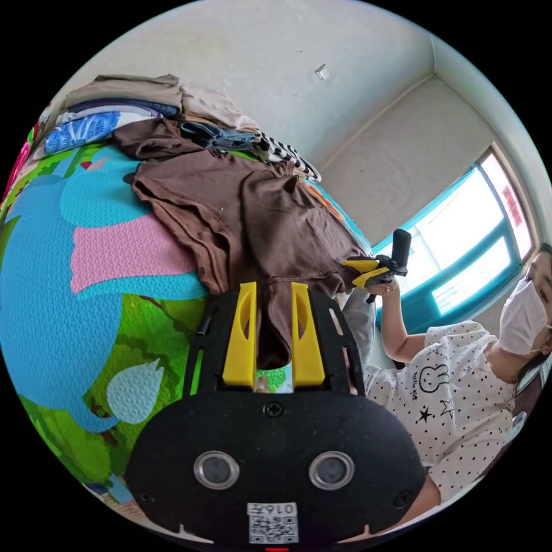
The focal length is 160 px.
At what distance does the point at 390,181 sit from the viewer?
162.3cm

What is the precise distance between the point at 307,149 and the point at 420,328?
300.2 cm

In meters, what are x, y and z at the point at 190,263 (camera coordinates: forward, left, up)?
(0.225, 0.132, 0.027)

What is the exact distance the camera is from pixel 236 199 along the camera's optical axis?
364 millimetres

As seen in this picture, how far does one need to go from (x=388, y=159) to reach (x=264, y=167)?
6.935 feet

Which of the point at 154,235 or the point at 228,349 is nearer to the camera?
the point at 228,349

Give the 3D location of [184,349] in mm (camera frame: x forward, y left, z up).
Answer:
(163, 110, -80)

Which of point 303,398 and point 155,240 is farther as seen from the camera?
point 155,240

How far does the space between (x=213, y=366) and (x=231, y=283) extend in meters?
0.185

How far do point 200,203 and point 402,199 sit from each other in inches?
96.58

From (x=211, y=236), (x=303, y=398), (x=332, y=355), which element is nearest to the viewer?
(x=303, y=398)

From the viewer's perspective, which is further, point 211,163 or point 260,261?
point 211,163

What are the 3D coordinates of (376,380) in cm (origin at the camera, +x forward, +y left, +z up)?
(44.8, -35.0, -35.1)

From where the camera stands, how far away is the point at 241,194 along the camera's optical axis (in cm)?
38.6

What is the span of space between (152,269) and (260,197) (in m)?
0.343

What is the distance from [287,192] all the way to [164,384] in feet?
1.994

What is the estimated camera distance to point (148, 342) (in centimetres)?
14.0

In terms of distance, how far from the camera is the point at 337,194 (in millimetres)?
2061

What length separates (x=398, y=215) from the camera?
172.9cm

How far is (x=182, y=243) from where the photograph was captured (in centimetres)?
21.7

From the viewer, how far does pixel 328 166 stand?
1957 millimetres

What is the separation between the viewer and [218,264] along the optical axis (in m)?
0.241

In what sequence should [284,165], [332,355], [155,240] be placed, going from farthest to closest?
1. [284,165]
2. [155,240]
3. [332,355]
